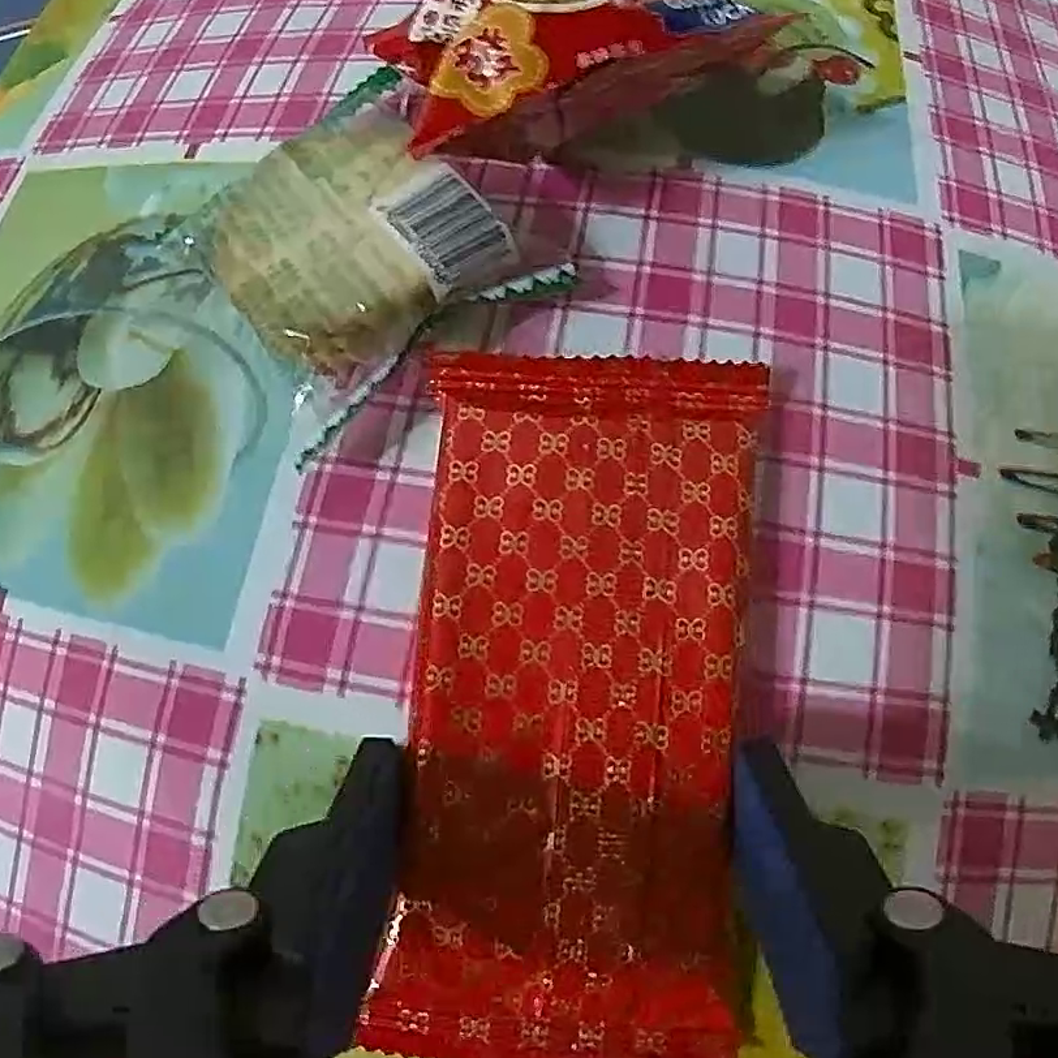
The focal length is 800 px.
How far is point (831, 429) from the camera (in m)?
0.145
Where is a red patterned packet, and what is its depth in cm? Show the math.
Pixel: (560, 921)
Edge pixels: (413, 705), (732, 723)
Size in pixels = sqrt((732 - 413)**2 + (723 - 705)**2) = 320 px
Actual size ~ 4.8 cm
Depth = focal length * actual size / size in pixels = 800 * 4.8 / 320 = 12.0 cm
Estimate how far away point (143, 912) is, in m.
0.118
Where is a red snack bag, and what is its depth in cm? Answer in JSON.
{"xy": [553, 39], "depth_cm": 11.7}
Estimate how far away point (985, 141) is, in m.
0.166
